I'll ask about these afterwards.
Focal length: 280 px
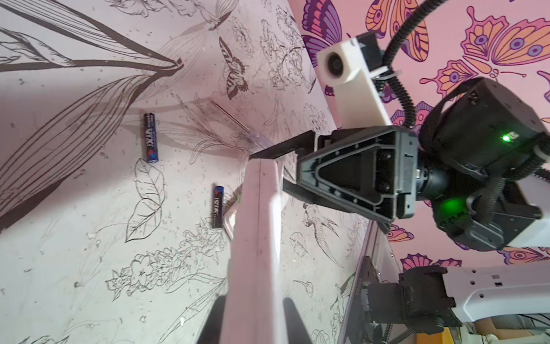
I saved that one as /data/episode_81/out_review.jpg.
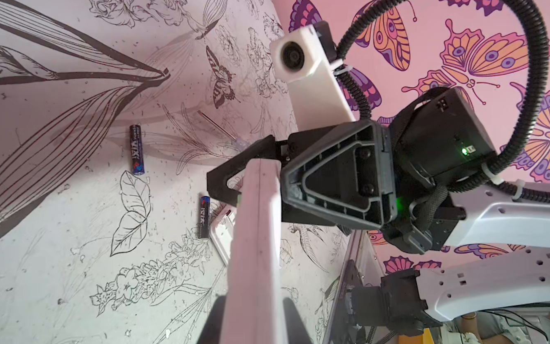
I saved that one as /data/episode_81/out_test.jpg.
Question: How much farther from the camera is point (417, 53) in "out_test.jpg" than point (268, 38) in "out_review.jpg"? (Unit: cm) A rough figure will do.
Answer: 14

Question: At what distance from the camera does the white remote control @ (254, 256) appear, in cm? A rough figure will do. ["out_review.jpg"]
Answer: 9

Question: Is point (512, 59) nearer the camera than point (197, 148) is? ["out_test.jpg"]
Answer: no

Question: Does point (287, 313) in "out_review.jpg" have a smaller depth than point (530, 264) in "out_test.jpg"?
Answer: yes

